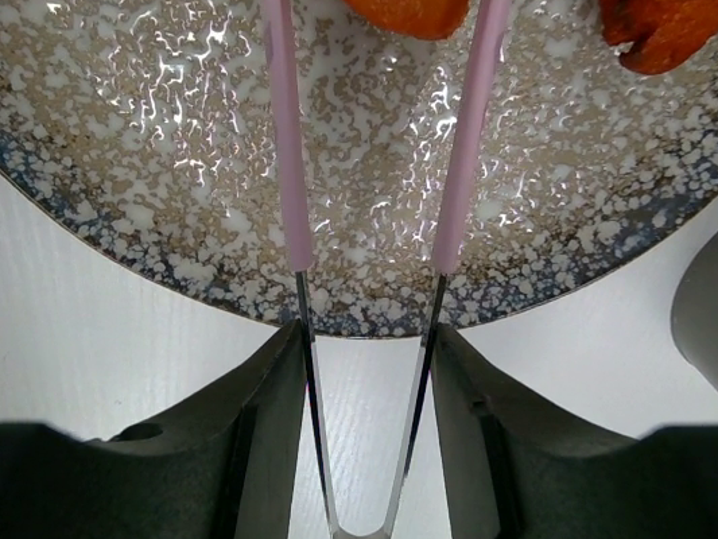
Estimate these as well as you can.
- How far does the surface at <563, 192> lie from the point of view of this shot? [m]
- 0.188 m
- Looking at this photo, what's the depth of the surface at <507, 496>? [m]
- 0.068 m
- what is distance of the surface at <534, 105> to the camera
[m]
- 0.172 m
